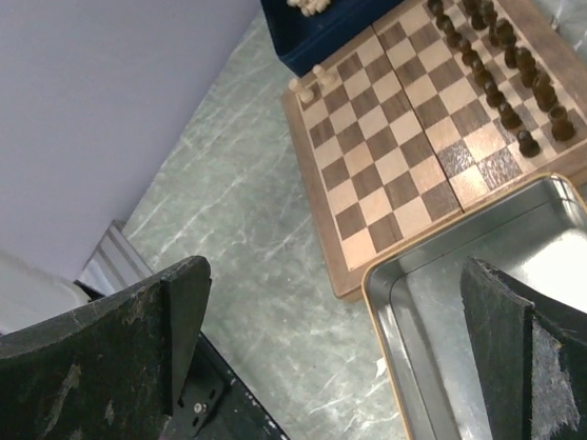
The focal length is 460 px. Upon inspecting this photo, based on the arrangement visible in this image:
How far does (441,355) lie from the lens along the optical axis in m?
0.371

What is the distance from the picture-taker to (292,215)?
53.8cm

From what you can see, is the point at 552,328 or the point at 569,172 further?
the point at 569,172

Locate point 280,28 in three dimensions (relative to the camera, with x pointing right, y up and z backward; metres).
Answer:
(-0.016, 0.260, -0.622)

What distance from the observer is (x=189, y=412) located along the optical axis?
0.523m

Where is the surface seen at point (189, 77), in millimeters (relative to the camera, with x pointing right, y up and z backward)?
(-161, 225, -739)

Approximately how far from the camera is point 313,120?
20.92 inches

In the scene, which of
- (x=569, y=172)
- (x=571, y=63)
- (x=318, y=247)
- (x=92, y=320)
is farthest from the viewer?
(x=318, y=247)

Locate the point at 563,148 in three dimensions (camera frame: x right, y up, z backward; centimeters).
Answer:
(21.4, 5.7, -33.8)

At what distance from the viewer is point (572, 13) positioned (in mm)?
395

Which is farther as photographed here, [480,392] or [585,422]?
[480,392]

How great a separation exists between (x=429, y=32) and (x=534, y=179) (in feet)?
0.740

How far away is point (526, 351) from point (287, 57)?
51.7 centimetres

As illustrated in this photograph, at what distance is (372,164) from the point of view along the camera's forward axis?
1.492ft

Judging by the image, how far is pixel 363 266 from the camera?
42.3cm

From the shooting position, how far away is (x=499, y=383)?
0.346 ft

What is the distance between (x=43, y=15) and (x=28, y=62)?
0.206 ft

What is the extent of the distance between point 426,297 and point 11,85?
1.896ft

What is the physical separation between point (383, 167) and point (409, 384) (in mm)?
202

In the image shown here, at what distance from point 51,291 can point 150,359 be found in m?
0.379

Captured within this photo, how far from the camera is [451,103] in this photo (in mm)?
418

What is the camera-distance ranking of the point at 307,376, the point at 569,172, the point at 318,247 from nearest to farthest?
the point at 569,172
the point at 307,376
the point at 318,247
